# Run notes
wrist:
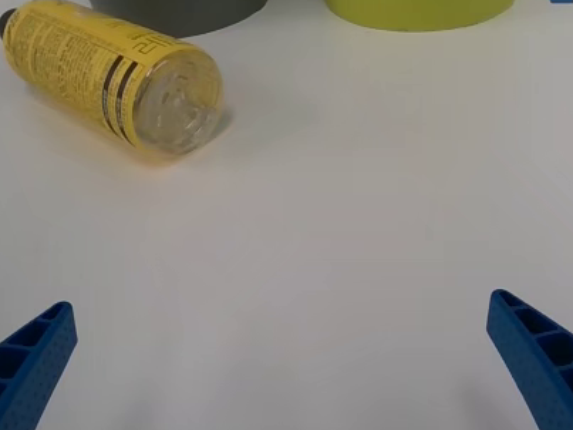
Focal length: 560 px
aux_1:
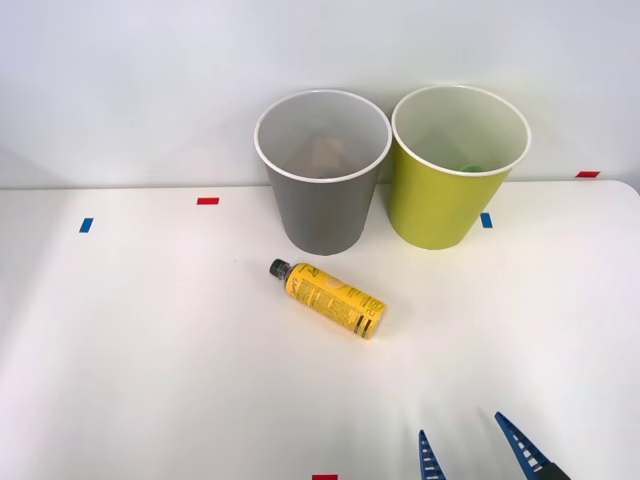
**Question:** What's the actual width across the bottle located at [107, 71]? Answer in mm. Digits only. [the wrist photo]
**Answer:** 63

